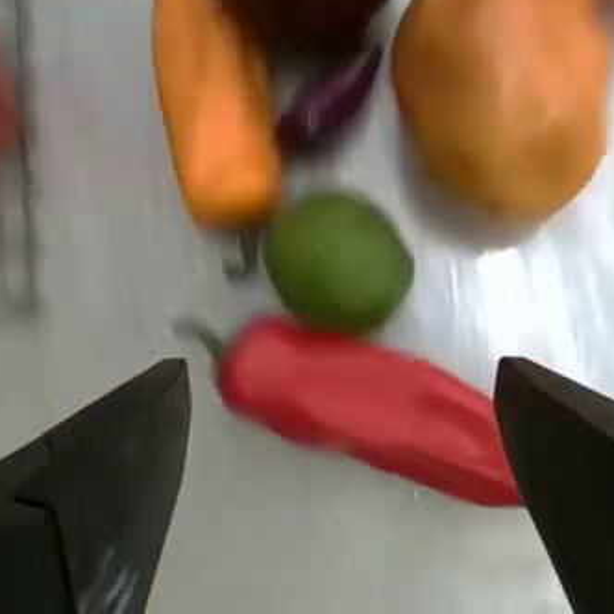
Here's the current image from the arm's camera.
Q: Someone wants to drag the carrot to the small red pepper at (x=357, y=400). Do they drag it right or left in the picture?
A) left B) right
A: B
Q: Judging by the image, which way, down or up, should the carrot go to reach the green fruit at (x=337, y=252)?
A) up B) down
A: B
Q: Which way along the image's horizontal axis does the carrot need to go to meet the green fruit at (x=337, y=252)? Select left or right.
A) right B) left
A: A
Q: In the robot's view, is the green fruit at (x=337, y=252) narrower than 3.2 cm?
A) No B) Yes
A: A
